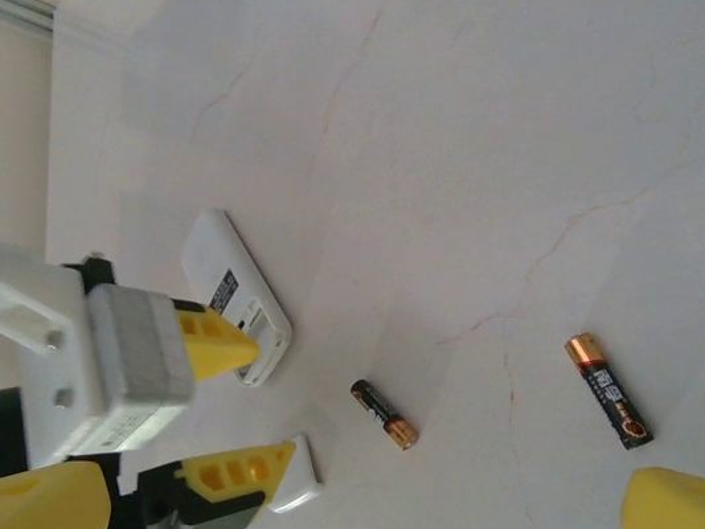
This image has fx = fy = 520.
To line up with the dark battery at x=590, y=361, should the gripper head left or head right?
Right.

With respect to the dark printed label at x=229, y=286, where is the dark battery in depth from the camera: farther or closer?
Closer.

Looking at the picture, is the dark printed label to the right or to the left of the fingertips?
Left.

